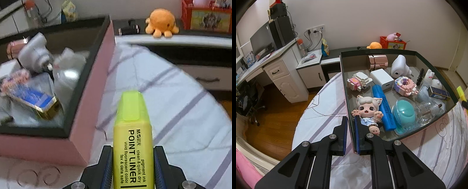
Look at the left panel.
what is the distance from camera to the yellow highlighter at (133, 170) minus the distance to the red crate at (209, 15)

-823 millimetres

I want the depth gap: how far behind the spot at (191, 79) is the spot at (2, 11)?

704 millimetres

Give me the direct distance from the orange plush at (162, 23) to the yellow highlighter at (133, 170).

978 millimetres

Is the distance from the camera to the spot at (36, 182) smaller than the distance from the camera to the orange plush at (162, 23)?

yes

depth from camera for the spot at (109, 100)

222 millimetres

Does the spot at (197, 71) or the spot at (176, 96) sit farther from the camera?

the spot at (197, 71)

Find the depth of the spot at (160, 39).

953 millimetres

